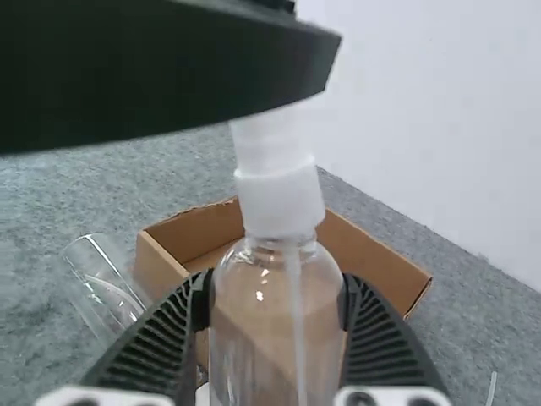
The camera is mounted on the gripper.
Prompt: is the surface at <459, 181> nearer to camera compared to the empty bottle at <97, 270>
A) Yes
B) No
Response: B)

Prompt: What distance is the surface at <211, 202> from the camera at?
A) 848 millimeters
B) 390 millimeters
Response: B)

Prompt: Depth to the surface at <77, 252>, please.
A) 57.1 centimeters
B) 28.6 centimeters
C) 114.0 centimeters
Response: B)

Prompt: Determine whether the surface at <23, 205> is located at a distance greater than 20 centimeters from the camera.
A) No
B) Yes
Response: B)

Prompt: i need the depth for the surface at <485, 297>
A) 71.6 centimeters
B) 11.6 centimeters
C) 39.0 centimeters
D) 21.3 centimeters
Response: C)

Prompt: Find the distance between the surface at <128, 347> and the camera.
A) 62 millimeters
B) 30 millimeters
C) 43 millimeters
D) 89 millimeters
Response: D)

